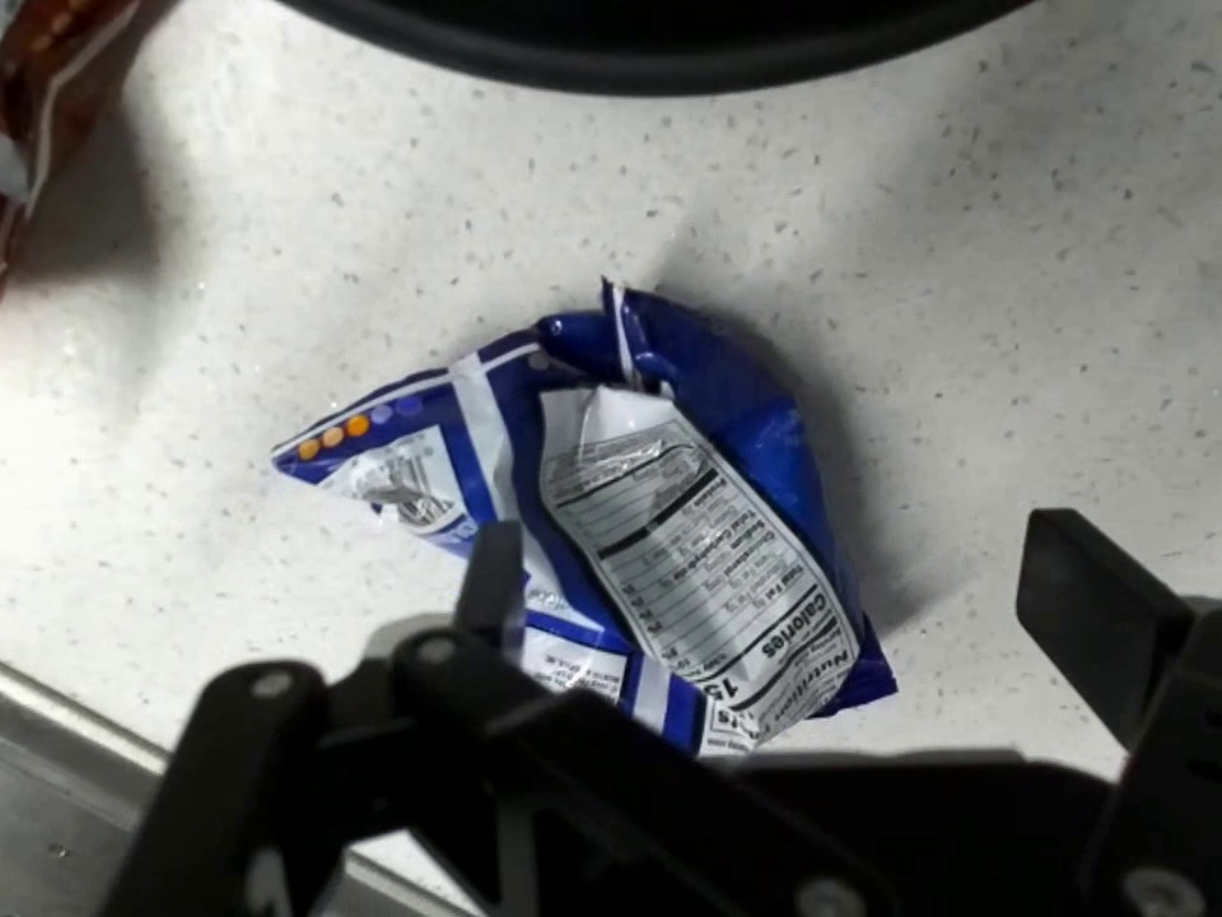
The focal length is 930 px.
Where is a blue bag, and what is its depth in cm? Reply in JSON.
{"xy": [610, 431], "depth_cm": 22.6}
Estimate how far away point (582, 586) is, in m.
0.212
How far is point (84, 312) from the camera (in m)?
0.252
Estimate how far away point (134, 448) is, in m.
0.270
